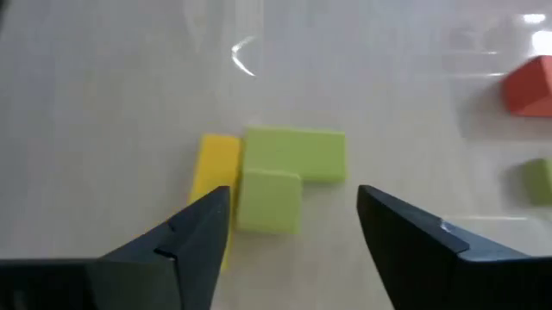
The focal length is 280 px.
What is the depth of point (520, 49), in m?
0.203
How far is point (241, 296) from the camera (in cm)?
14.5
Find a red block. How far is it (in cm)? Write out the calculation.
Pixel: (528, 83)
Edge pixels: (526, 63), (526, 115)
Apparent size = 115 − 63 = 52 px
Physical size ≈ 3.4 cm
Depth = focal length × physical size ÷ apparent size = 280 × 3.4 ÷ 52 = 18.3 cm
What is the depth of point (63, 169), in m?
0.159
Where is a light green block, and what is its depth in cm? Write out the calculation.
Pixel: (537, 168)
Edge pixels: (537, 159), (537, 204)
Apparent size = 204 − 159 = 45 px
Physical size ≈ 2.8 cm
Depth = focal length × physical size ÷ apparent size = 280 × 2.8 ÷ 45 = 17.4 cm
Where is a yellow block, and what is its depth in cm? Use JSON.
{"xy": [217, 164], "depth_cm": 14.5}
